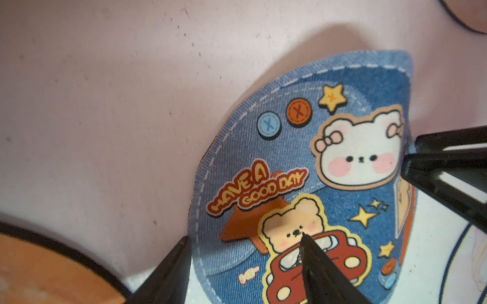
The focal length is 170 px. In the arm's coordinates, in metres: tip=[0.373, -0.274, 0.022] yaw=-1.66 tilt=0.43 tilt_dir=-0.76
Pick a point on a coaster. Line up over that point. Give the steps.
Coaster: pixel (298, 170)
Spot straight below the gripper: (241, 240)
Error right in the picture ≈ 0.033 m
Error up in the picture ≈ 0.039 m
Picture right, in the arm's axes = (cos(yaw), sin(yaw)) = (cos(-1.66), sin(-1.66)) = (-0.089, -0.996)
Picture up, in the arm's axes = (-sin(yaw), cos(yaw)) = (0.996, -0.089)
Move = error right × picture right + error up × picture up = 0.033 × (-0.089, -0.996) + 0.039 × (0.996, -0.089) = (0.036, -0.036) m
New position = tip + move = (0.373, -0.274) + (0.036, -0.036) = (0.409, -0.310) m
Distance to move = √(0.036² + (-0.036)²) = 0.051 m
Lined up to begin with (within 0.02 m)? 0.051 ≥ 0.02, so no
